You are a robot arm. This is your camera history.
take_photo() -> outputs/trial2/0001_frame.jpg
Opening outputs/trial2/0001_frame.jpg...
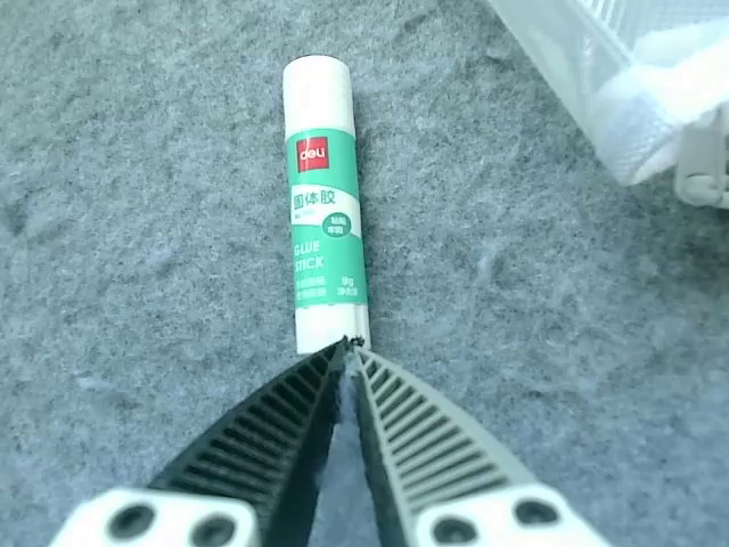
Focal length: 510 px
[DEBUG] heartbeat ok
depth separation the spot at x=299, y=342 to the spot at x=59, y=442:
3.3 centimetres
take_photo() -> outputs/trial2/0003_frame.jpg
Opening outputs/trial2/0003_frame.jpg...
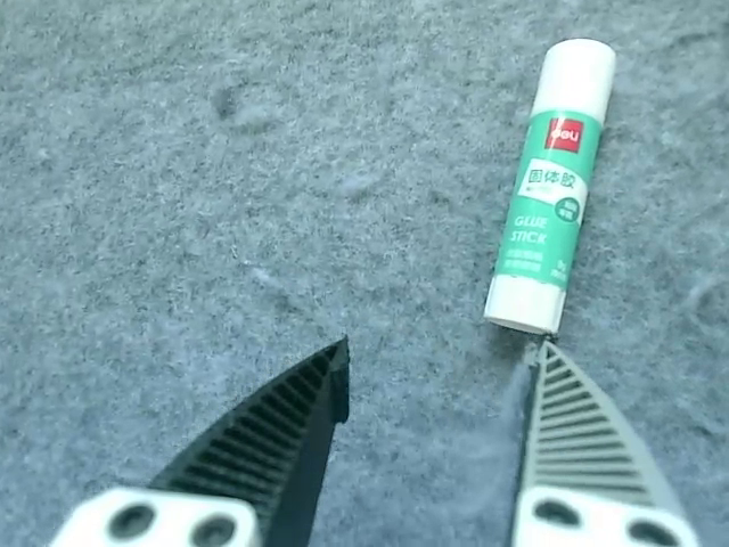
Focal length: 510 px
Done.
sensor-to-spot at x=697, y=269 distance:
14.1 centimetres
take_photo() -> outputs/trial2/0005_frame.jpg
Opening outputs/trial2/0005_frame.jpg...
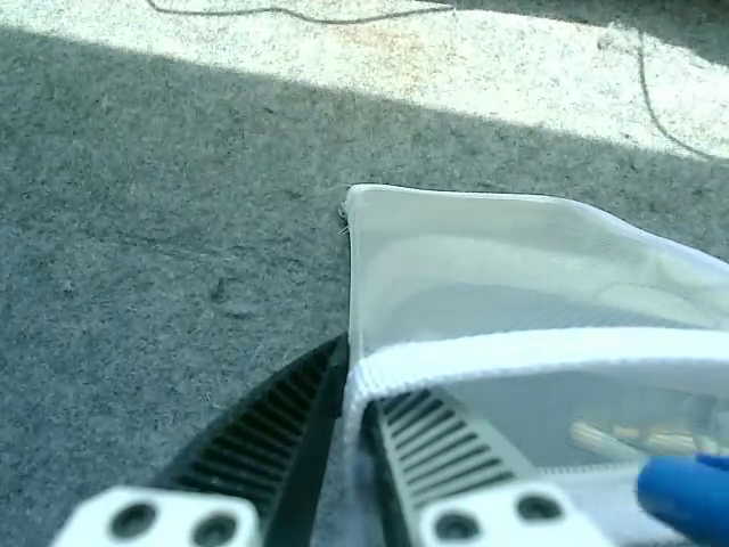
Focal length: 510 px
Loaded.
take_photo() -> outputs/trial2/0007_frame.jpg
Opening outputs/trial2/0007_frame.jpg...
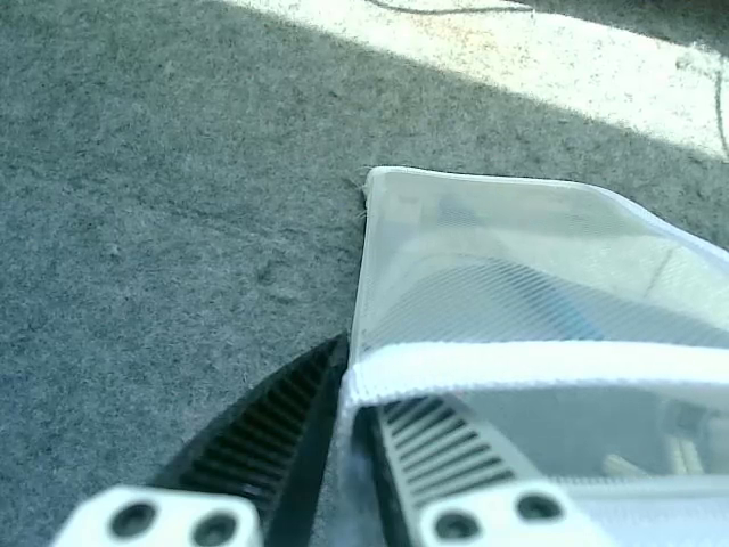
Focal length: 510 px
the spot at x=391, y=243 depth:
27.9 centimetres
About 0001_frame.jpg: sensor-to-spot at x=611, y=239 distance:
13.3 centimetres
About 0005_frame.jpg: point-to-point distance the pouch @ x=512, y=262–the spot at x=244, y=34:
21.5 centimetres
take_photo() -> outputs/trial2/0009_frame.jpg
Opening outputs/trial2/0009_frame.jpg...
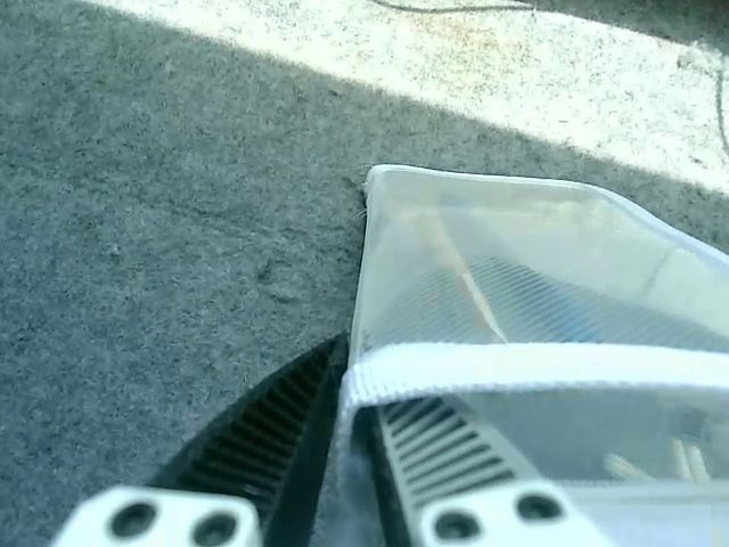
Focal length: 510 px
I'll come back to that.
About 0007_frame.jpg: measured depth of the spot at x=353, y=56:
30.8 centimetres
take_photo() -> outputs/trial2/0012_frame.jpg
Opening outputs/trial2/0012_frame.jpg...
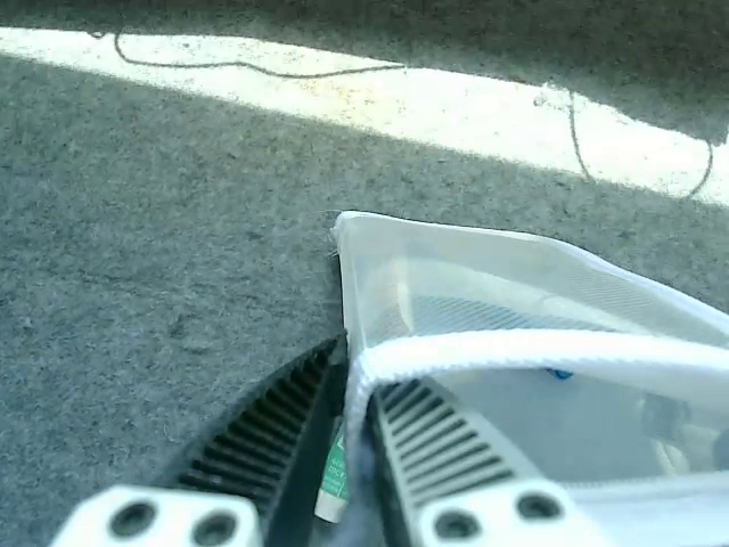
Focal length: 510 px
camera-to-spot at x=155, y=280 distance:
30.6 centimetres
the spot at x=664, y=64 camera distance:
36.7 centimetres
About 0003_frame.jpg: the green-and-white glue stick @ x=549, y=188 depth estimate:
13.7 centimetres
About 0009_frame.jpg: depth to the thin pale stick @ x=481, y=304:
25.9 centimetres
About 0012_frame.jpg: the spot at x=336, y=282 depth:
31.2 centimetres
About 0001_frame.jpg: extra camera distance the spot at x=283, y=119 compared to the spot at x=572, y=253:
2.8 centimetres
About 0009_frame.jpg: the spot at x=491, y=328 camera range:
24.8 centimetres
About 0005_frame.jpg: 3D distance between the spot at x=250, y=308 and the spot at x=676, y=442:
22.9 centimetres
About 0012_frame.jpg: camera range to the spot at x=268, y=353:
29.8 centimetres
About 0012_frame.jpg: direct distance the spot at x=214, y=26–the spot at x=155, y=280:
18.3 centimetres
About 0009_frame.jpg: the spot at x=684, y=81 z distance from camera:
30.4 centimetres
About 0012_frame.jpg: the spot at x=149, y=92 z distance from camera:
34.0 centimetres
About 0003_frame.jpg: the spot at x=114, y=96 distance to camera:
20.9 centimetres
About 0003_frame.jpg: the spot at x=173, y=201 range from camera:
19.1 centimetres
